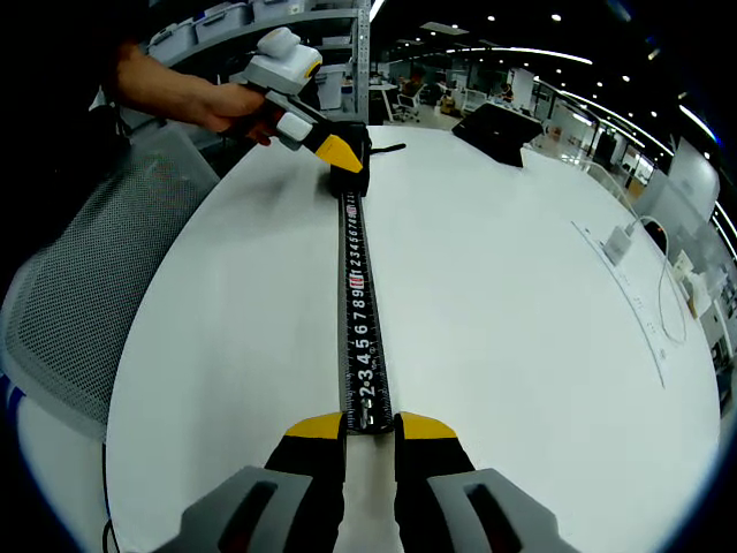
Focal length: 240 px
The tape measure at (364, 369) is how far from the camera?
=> I'd estimate 12.8 cm.
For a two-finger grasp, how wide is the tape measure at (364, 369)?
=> Approximately 2.3 cm.
